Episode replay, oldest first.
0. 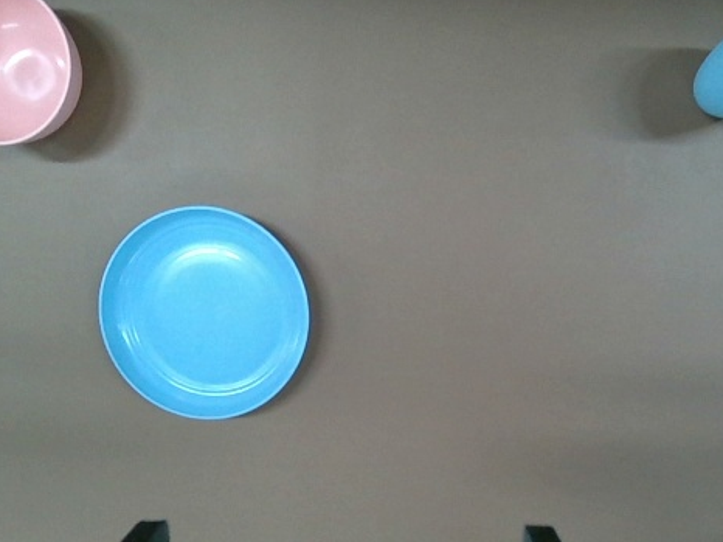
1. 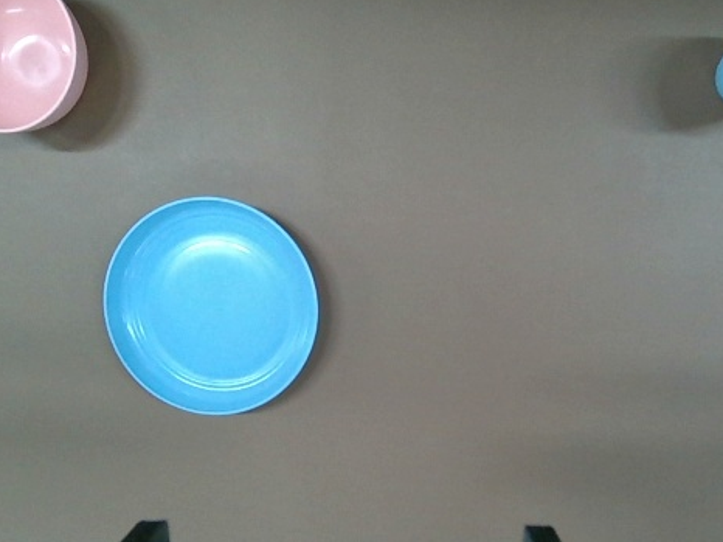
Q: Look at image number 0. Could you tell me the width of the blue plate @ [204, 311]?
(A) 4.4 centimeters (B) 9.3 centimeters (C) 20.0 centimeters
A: (C) 20.0 centimeters
